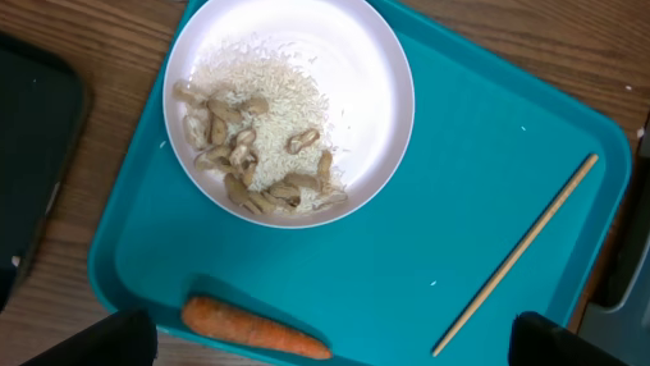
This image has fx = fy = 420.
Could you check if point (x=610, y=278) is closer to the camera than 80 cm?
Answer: Yes.
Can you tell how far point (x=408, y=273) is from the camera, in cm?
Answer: ~36.5 cm.
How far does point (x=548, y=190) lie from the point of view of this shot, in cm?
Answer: ~38.2 cm.
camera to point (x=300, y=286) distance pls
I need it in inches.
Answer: ~13.6 in.
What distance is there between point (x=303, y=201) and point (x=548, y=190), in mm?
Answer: ~233 mm.
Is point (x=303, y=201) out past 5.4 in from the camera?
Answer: Yes.
